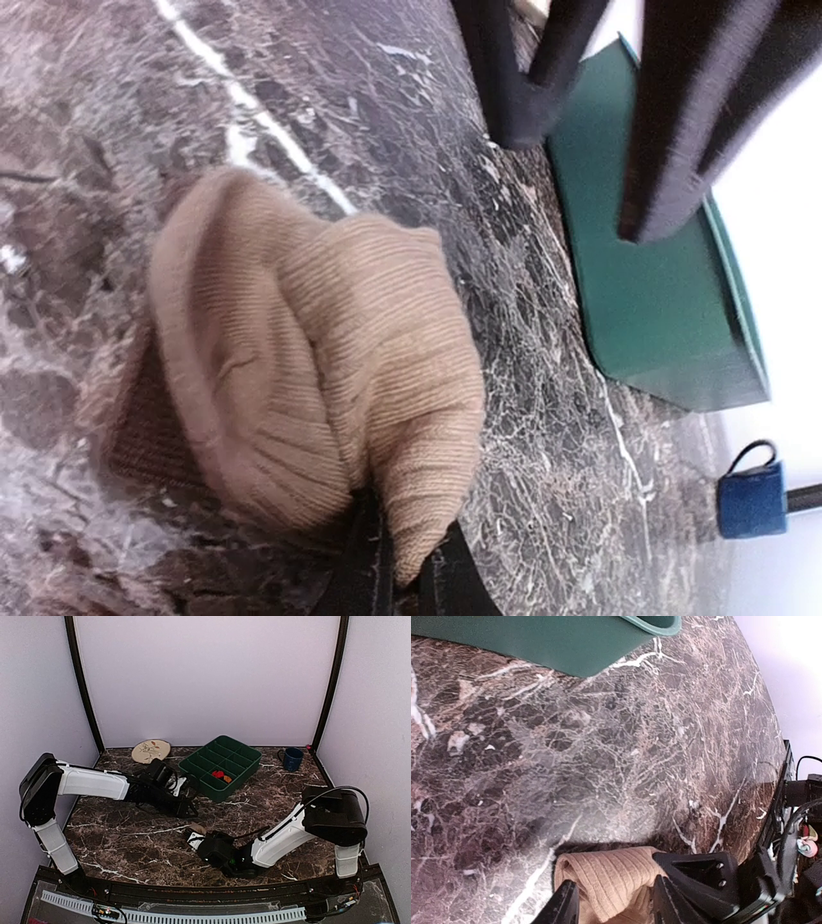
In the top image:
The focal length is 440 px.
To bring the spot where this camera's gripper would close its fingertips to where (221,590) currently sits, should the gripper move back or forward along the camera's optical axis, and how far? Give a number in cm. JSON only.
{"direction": "back", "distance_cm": 2.0}

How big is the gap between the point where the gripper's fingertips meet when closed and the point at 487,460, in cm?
5.5

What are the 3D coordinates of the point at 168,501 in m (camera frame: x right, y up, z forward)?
(-0.046, -0.039, 0.074)

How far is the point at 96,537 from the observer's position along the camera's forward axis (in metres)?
0.061

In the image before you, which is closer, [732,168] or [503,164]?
[503,164]

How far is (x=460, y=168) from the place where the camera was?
18.6cm

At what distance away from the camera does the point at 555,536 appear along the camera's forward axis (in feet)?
0.505

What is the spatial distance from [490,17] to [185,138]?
0.261 ft

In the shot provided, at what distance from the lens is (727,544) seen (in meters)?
0.401

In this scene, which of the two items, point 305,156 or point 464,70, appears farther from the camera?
point 464,70

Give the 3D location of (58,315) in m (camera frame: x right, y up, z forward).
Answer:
(-0.067, -0.002, 0.070)

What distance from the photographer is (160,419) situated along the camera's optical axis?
0.258 feet

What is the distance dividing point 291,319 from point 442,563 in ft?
0.177

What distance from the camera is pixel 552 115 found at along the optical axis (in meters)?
0.096

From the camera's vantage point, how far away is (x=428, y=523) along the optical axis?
0.236 feet

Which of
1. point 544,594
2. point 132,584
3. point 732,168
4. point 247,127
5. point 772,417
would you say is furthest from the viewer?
point 772,417

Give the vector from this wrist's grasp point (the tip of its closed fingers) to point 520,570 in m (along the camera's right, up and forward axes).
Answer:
(0.044, -0.042, 0.041)

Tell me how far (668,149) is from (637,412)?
24.5 centimetres

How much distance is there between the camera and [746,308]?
358mm

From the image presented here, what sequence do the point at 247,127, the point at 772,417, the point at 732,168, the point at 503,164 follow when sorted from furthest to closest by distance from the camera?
the point at 772,417 → the point at 732,168 → the point at 503,164 → the point at 247,127

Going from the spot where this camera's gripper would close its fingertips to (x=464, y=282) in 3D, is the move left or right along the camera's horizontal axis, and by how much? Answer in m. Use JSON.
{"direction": "right", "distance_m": 0.024}

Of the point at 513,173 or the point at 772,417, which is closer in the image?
the point at 513,173

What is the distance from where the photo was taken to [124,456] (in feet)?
0.233

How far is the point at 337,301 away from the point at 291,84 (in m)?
0.090

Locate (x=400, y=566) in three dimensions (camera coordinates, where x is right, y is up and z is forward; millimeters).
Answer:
(0, -46, 69)

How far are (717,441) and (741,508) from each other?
10.5cm

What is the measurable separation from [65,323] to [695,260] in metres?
0.228
